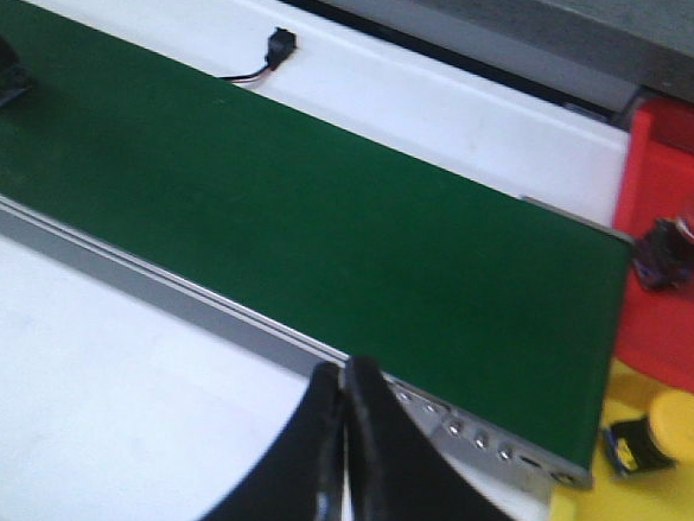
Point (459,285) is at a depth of 35 centimeters.
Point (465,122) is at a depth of 51 centimeters.
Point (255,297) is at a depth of 34 centimeters.
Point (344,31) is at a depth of 55 centimeters.
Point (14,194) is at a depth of 36 centimeters.
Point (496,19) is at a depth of 48 centimeters.
